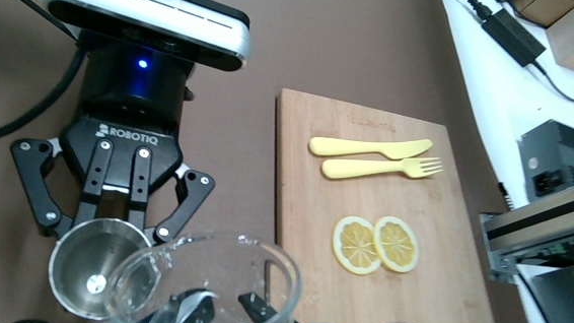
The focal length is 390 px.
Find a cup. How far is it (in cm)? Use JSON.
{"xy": [201, 305], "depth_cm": 15.2}
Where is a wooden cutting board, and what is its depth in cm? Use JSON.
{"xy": [442, 299], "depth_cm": 40.4}
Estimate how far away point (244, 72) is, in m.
0.478
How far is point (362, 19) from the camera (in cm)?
59.8
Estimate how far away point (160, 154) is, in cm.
24.9
